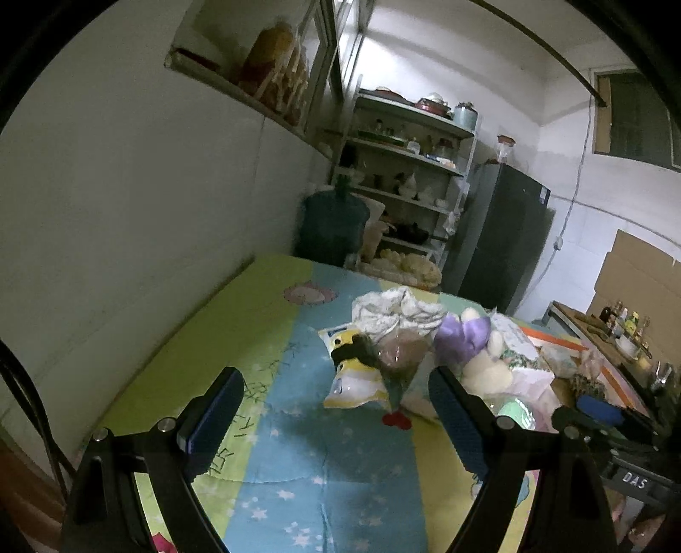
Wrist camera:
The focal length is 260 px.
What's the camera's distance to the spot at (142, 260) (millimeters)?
I'd say 176 millimeters.
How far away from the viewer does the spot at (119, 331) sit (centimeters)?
Looks like 15.7 centimeters.
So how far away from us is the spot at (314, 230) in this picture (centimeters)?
I'd say 100.1 centimeters.
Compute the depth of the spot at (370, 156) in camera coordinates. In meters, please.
1.936 meters.
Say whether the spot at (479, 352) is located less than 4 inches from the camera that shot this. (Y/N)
N
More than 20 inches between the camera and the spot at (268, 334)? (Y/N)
N
